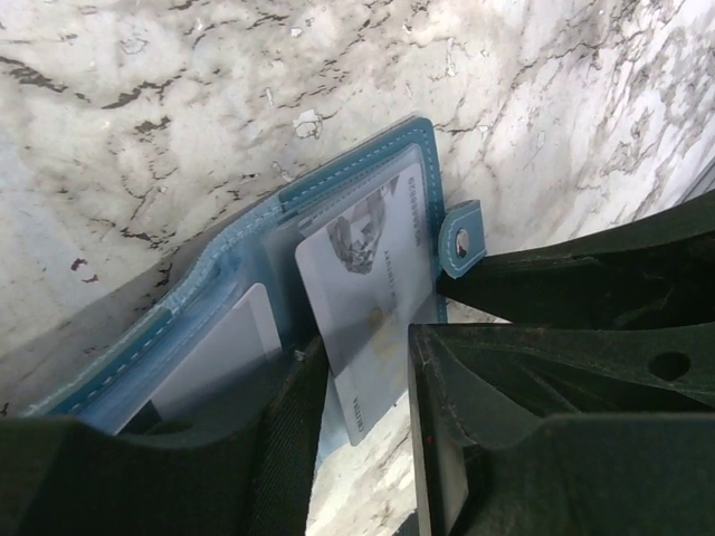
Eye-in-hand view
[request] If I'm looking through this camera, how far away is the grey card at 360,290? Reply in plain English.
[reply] From the lens, the grey card at 360,290 is about 14.1 cm away.
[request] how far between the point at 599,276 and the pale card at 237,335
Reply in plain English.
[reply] Taking depth into account, the point at 599,276 and the pale card at 237,335 are 11.6 cm apart.
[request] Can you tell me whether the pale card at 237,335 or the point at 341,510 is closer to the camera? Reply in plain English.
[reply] Of the two, the pale card at 237,335 and the point at 341,510, the one nearest the camera is the pale card at 237,335.
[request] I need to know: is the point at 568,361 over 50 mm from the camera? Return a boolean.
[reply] true
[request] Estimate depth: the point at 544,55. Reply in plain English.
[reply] Along the camera's viewing axis, the point at 544,55 is 19.0 cm out.
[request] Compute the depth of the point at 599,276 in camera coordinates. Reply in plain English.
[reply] Looking through the camera, the point at 599,276 is about 15.4 cm away.
